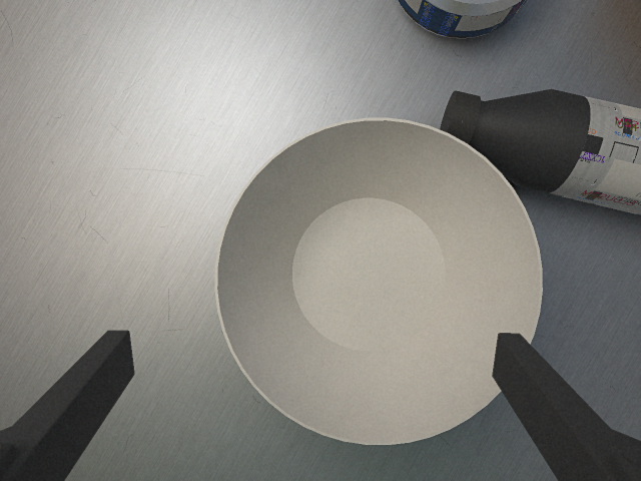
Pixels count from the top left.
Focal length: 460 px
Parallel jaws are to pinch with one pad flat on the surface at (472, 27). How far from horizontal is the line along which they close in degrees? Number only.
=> 0
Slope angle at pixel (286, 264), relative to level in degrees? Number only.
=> 58
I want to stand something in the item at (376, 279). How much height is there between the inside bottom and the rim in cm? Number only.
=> 5.7
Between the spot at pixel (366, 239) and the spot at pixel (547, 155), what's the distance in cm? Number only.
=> 10.4
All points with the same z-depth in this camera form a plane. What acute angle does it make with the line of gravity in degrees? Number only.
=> 87
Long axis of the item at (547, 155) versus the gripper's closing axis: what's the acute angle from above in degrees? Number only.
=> 13
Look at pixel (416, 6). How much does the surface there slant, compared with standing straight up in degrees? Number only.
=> 0
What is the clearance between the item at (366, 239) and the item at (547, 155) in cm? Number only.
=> 1.7
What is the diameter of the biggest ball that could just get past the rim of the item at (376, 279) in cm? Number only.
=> 14.8
